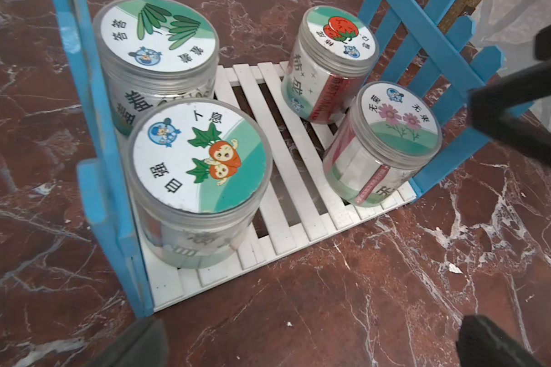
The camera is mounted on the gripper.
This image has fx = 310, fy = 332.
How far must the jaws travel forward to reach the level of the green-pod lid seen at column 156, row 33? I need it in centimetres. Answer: 17.5 centimetres.
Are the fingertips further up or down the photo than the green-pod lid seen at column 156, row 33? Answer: Down.
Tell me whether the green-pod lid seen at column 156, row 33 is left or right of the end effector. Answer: Left.
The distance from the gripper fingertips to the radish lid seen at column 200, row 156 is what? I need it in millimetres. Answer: 122 millimetres.
